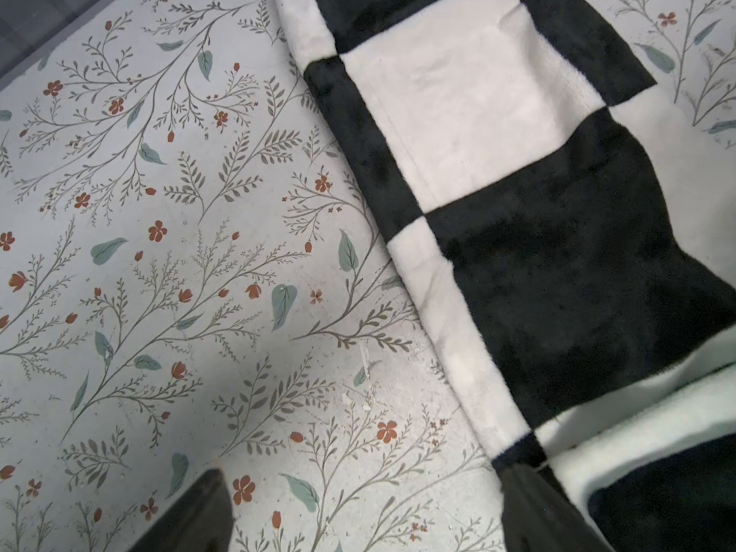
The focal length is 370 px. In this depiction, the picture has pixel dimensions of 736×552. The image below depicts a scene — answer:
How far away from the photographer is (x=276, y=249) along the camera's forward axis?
0.937 feet

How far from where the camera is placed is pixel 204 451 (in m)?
0.254

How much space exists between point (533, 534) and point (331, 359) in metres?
0.190

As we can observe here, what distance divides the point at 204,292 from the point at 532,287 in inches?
9.44

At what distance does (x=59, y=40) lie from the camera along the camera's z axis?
0.362 m

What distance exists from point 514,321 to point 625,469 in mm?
101

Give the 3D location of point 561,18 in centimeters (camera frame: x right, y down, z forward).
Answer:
(15.0, -18.7, 28.9)

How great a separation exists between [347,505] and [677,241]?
27.4 centimetres

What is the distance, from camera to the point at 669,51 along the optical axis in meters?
0.289

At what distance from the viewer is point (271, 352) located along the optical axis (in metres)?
0.266

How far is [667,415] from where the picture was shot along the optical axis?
0.740 ft

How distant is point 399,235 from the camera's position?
0.264m

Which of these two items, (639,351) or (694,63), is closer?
(639,351)

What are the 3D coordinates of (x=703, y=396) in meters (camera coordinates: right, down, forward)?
(0.202, 0.068, 0.225)

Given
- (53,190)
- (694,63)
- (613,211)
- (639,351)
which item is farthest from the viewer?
(53,190)

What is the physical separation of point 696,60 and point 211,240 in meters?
0.396

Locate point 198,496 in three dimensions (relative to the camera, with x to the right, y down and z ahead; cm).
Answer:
(-3.8, 4.6, 8.1)

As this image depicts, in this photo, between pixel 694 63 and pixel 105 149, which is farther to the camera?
pixel 105 149

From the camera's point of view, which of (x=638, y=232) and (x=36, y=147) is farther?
(x=36, y=147)

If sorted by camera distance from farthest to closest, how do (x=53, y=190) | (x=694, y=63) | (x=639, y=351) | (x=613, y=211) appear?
(x=53, y=190) > (x=694, y=63) > (x=613, y=211) > (x=639, y=351)

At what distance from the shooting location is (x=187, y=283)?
286 millimetres

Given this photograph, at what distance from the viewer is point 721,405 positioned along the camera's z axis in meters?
0.222

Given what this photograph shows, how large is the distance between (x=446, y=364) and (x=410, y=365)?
24mm
